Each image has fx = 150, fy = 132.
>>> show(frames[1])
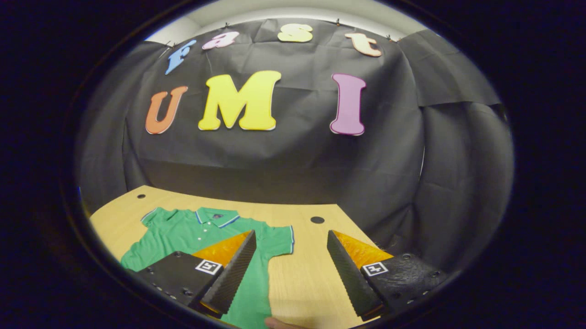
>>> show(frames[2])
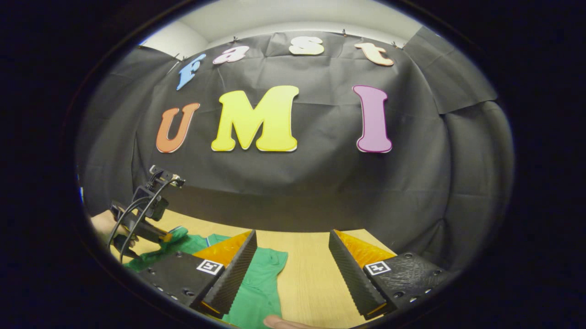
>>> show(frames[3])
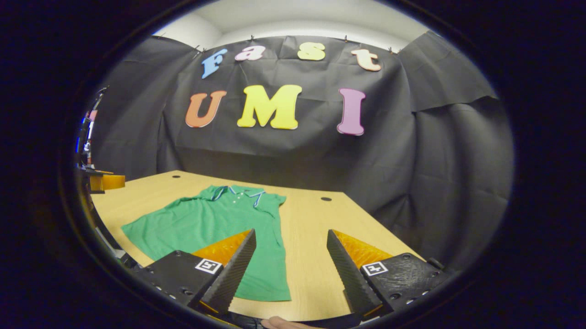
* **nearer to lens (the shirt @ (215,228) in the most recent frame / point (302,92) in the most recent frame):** the shirt @ (215,228) in the most recent frame
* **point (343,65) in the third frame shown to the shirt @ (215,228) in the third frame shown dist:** 1180 millimeters
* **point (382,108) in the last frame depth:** 689 millimeters
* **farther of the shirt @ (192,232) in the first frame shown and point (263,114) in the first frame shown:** point (263,114) in the first frame shown
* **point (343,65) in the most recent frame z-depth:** 709 millimeters
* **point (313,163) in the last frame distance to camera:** 783 millimeters
